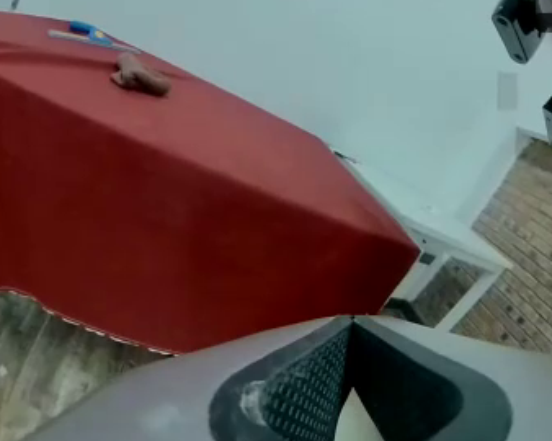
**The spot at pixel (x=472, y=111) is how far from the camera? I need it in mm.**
From where the picture was taken, the spot at pixel (x=472, y=111) is about 987mm away.

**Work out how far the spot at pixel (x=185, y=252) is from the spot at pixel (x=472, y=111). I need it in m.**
Measured point to point, the spot at pixel (x=185, y=252) and the spot at pixel (x=472, y=111) are 1.485m apart.

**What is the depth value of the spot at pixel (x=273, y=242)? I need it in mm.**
The distance between the lens and the spot at pixel (x=273, y=242) is 334mm.

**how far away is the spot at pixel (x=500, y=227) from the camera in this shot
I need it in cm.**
From the viewpoint of this photo, the spot at pixel (x=500, y=227) is 102.0cm away.

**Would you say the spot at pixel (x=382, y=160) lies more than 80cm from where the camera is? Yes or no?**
yes

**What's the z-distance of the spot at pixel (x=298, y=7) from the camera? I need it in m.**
The distance between the lens and the spot at pixel (x=298, y=7) is 0.781m.

